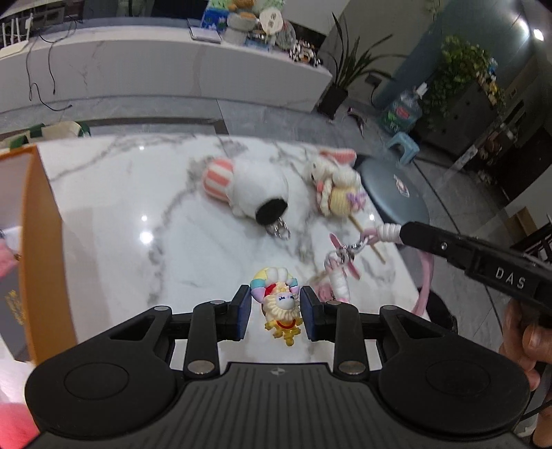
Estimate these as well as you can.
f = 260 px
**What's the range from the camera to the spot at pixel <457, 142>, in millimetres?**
around 2338 millimetres

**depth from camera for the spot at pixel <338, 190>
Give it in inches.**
around 15.0 inches

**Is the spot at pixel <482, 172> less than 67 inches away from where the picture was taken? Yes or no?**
no

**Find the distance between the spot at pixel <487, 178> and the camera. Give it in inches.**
around 125.9 inches

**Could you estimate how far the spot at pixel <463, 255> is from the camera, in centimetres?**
around 13.5 centimetres

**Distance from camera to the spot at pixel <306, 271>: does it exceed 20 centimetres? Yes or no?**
yes

